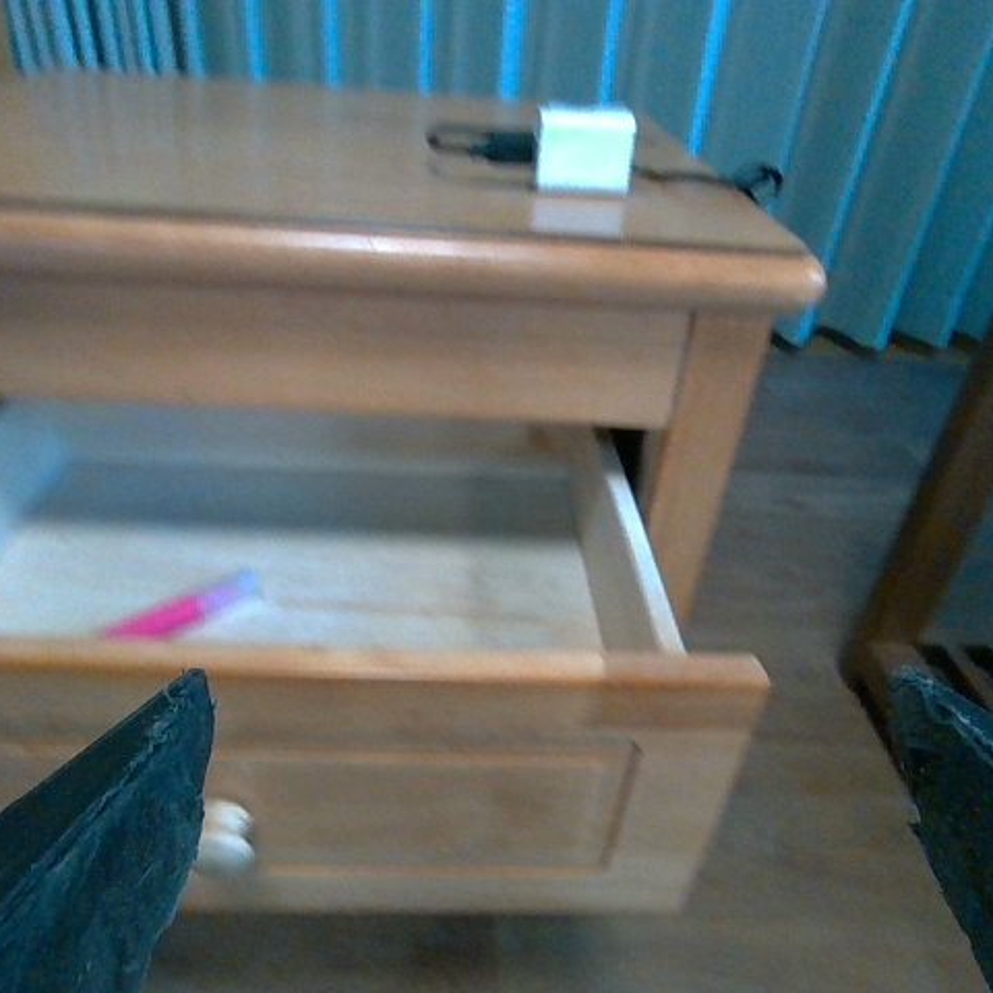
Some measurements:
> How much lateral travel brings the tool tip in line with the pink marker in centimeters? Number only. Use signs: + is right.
-16.1
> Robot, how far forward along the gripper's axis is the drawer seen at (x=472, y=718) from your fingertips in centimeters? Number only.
12.5
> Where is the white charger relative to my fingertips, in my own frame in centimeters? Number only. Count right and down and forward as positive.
[4.8, -2.2, 36.5]
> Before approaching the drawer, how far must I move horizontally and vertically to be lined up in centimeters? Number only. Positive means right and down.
[-0.8, 12.7]
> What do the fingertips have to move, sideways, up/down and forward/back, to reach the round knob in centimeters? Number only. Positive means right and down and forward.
[-9.3, 17.1, 11.6]
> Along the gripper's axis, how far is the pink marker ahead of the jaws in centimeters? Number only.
25.3
